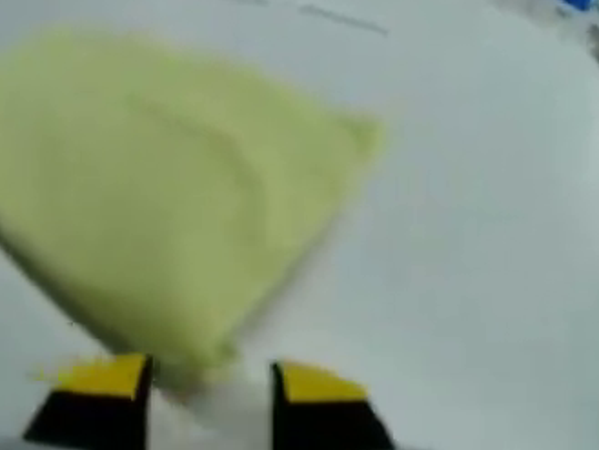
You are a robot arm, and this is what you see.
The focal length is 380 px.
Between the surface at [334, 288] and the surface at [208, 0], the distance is 44.7 cm.
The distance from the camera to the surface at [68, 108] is 23.3 cm.
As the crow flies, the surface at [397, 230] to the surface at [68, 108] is 23.9 cm.
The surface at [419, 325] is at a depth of 16.5 cm.
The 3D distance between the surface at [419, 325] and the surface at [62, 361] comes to 15.2 cm.
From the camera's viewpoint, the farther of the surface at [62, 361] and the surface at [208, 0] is the surface at [208, 0].
